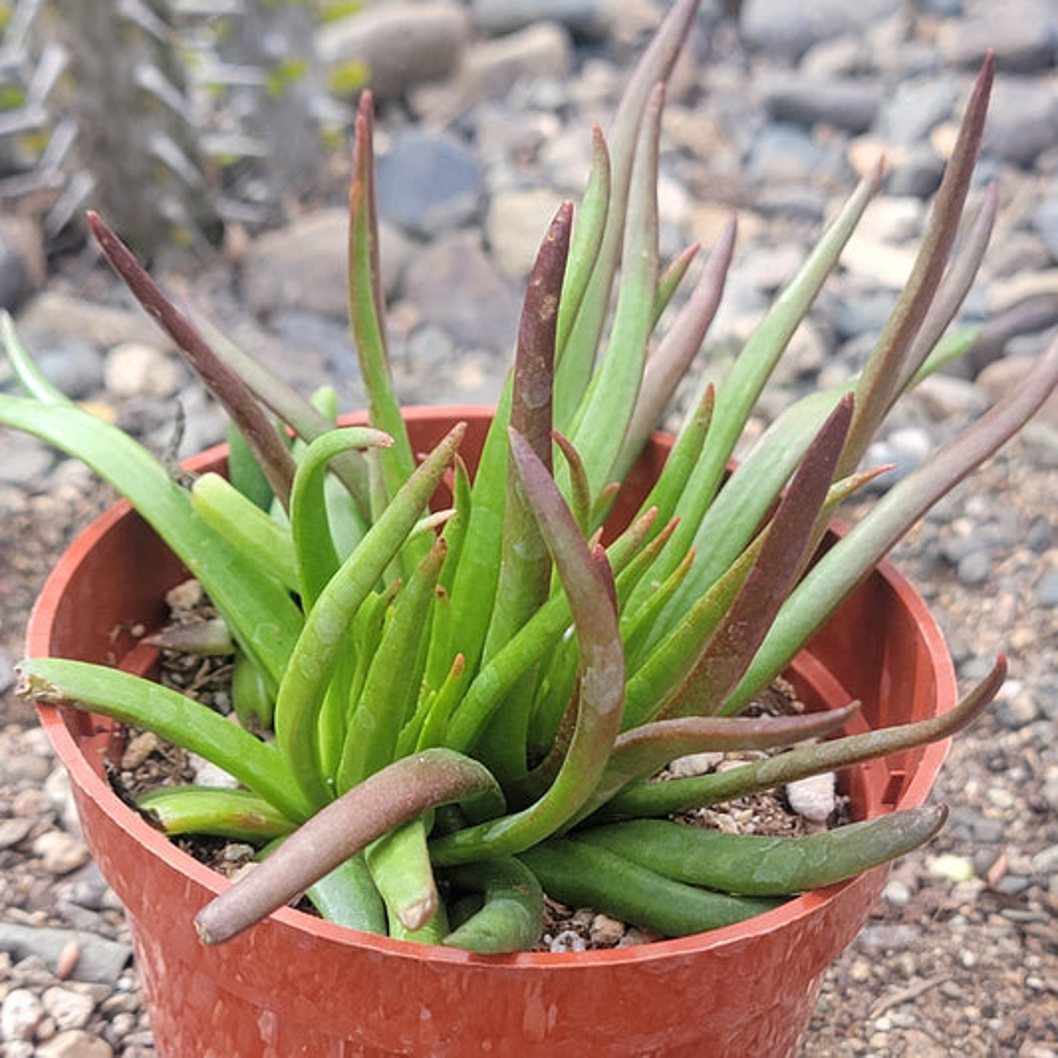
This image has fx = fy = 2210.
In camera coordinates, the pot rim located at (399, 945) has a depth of 12.8 inches.
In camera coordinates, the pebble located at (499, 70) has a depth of 32.3 inches.
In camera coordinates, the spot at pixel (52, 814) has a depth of 18.3 inches.
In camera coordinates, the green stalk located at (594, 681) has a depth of 12.6 inches.
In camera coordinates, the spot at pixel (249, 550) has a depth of 14.5 inches.
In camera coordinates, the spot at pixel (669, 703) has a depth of 13.6 inches.
